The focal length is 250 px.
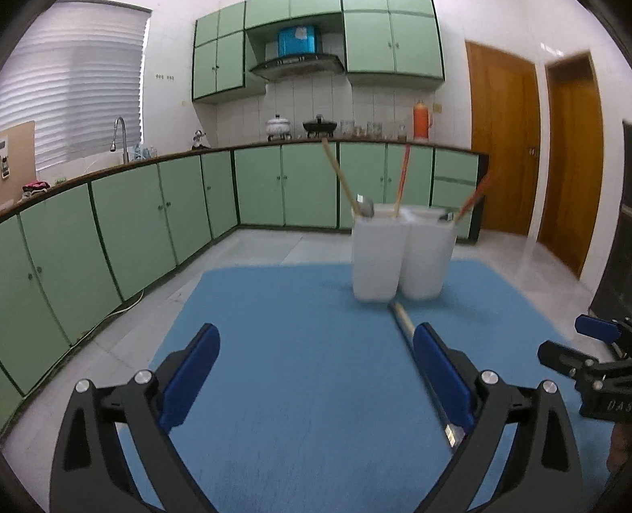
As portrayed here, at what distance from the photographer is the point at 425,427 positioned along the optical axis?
0.166 metres

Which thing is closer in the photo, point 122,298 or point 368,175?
point 122,298

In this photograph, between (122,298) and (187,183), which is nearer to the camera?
(122,298)

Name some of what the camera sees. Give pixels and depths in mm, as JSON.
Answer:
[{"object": "blue table", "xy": [295, 317], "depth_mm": 326}, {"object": "long utensil", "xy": [403, 319], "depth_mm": 304}]

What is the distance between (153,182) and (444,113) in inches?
98.04

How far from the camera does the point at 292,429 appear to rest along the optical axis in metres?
0.178

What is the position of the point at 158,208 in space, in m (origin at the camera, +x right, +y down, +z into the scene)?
(-0.964, -0.299, 1.282)

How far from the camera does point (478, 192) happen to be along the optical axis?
0.261 m

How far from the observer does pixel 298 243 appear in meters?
1.941

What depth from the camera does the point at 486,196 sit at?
2.098 m

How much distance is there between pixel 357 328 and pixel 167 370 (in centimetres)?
25.9

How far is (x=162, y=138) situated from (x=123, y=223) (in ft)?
3.793

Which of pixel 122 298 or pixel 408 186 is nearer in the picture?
pixel 122 298

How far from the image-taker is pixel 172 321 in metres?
1.062

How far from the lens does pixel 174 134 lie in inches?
73.73

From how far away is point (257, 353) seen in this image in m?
0.265

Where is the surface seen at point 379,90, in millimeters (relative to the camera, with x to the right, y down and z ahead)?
(608, -1598, 1952)

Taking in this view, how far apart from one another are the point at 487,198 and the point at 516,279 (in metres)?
1.180
